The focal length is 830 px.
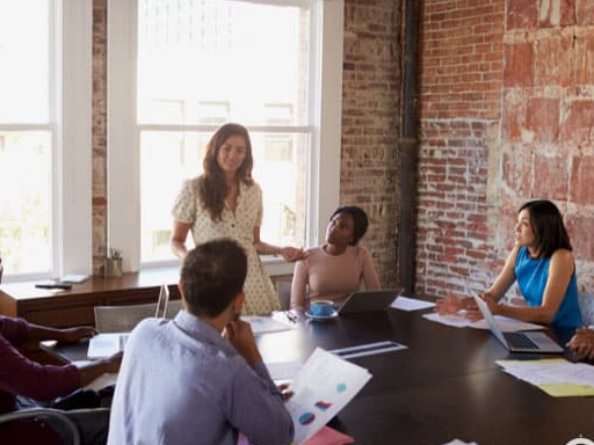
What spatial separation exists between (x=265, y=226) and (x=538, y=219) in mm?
2980

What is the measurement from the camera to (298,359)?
11.4ft

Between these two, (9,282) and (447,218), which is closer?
(9,282)

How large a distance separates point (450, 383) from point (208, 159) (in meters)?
2.15

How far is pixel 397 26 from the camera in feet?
24.5

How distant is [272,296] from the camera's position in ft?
16.4

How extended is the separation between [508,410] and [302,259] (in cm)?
202

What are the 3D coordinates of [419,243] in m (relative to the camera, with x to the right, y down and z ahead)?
(1.09, 0.19, 7.48)

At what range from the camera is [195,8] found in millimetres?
6413

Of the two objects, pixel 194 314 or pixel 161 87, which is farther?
pixel 161 87

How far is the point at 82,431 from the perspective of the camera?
125 inches

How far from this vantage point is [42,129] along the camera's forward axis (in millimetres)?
5779

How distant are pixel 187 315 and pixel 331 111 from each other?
4.92 metres

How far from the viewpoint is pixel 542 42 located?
633 cm

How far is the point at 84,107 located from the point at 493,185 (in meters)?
3.26

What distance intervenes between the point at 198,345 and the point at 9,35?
161 inches

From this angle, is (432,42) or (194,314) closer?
(194,314)

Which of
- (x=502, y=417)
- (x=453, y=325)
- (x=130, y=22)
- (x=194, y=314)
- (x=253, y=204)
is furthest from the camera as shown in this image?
(x=130, y=22)

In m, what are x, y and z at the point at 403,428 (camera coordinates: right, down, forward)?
(0.34, 0.67, 2.73)

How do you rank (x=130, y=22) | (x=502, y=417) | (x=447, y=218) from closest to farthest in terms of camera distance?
(x=502, y=417)
(x=130, y=22)
(x=447, y=218)

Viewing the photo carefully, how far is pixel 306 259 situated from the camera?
15.7 feet

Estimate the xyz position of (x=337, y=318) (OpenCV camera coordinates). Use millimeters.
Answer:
(204, 490, 4292)

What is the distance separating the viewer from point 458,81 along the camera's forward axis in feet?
23.1
